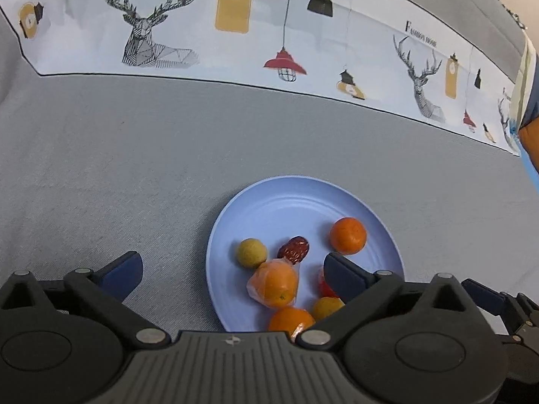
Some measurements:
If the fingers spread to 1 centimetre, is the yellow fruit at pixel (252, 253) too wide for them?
Yes
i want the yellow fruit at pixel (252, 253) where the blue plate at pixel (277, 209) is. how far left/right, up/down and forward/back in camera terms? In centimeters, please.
2.8 right, 3.2 up and 5.4 forward
